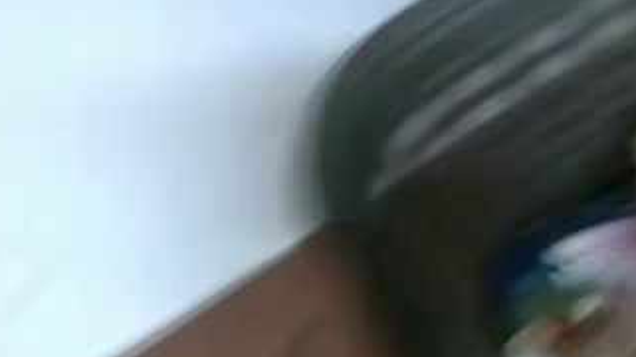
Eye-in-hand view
distance from camera to point (44, 215) (centimetres): 46.9
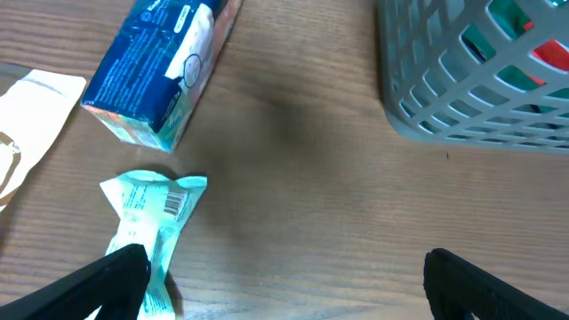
distance from camera to point (68, 127) (centimetres): 26.0
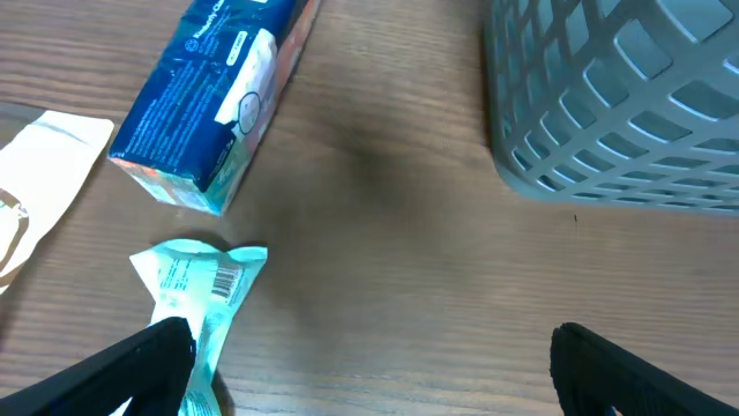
distance from camera to point (540, 400) (centimetres): 26.3
